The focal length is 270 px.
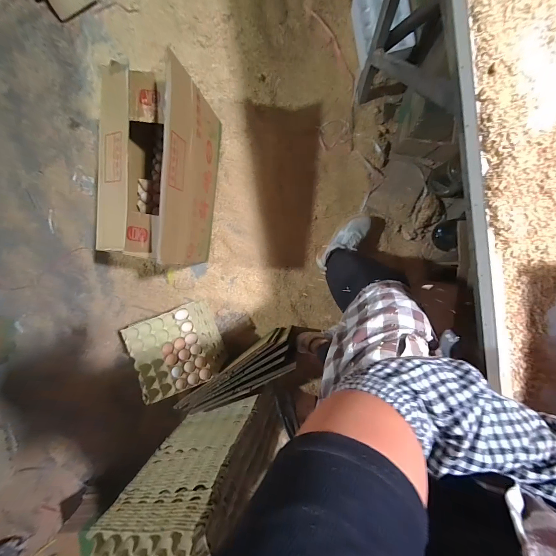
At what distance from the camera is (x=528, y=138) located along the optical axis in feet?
1.294

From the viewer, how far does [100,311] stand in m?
1.339

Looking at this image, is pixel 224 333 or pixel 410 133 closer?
pixel 410 133

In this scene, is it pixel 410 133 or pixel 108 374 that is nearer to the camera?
pixel 410 133

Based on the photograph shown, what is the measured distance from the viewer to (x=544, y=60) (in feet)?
1.272

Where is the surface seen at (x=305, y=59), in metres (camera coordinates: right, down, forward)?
(0.120, -0.963, 1.184)

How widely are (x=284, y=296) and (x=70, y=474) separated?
1479mm

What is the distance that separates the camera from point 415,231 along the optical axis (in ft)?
3.756

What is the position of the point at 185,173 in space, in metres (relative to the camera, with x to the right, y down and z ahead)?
(-0.305, -0.342, 0.883)

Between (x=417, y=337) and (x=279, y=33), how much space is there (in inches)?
55.71

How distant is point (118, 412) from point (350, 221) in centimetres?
154.3

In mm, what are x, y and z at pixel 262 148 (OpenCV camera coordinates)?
(-69, -581, 1201)

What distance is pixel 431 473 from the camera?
0.220 m

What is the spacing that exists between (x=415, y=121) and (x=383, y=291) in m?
0.716

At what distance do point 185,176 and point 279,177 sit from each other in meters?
0.457

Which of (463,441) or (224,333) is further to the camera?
(224,333)

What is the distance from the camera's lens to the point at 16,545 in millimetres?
1417

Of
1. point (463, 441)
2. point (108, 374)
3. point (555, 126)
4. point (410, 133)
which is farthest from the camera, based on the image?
point (108, 374)

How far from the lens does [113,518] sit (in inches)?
25.33

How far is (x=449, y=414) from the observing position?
213 millimetres

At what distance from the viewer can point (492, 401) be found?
241 millimetres

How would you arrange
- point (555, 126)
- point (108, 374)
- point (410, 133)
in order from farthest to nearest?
1. point (108, 374)
2. point (410, 133)
3. point (555, 126)

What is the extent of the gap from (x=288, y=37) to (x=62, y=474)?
2.417 metres
